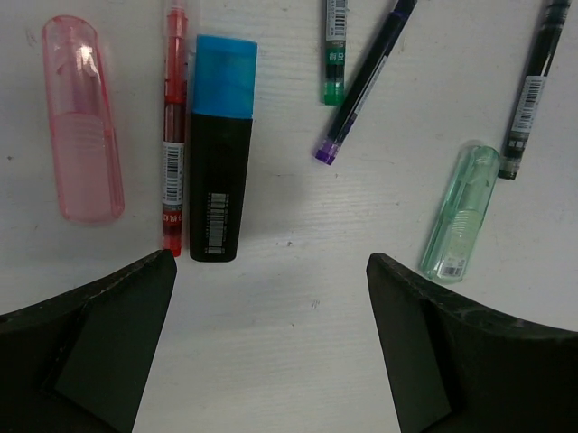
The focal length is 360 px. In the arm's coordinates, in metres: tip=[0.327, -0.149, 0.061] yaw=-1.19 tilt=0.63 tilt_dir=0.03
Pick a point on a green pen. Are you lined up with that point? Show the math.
Green pen: pixel (336, 26)
Spot straight below the gripper: (252, 226)
Offset right in the picture ~ 0.038 m
Offset up in the picture ~ 0.096 m
Picture right, in the arm's axes = (cos(yaw), sin(yaw)) = (cos(-1.19), sin(-1.19)) = (0.372, -0.928)
Picture up, in the arm's axes = (-sin(yaw), cos(yaw)) = (0.928, 0.372)
Move = offset right * picture right + offset up * picture up = 0.038 * (0.372, -0.928) + 0.096 * (0.928, 0.372) = (0.103, 0.000) m
New position = tip + move = (0.327, -0.149) + (0.103, 0.000) = (0.430, -0.149) m
Distance to move = sqrt(0.103**2 + 0.000**2) = 0.103 m
Lined up (within 0.02 m)? 0.103 >= 0.02, so no
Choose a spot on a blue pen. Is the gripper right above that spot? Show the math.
Blue pen: pixel (394, 24)
Spot straight below the gripper: (252, 226)
Offset right in the picture ~ 0.067 m
Offset up in the picture ~ 0.098 m
Picture right, in the arm's axes = (cos(yaw), sin(yaw)) = (cos(-1.19), sin(-1.19)) = (0.372, -0.928)
Picture up, in the arm's axes = (-sin(yaw), cos(yaw)) = (0.928, 0.372)
Move = offset right * picture right + offset up * picture up = 0.067 * (0.372, -0.928) + 0.098 * (0.928, 0.372) = (0.116, -0.026) m
New position = tip + move = (0.327, -0.149) + (0.116, -0.026) = (0.443, -0.175) m
Distance to move = sqrt(0.116**2 + (-0.026)**2) = 0.119 m
Lined up (within 0.02 m)? 0.119 >= 0.02, so no
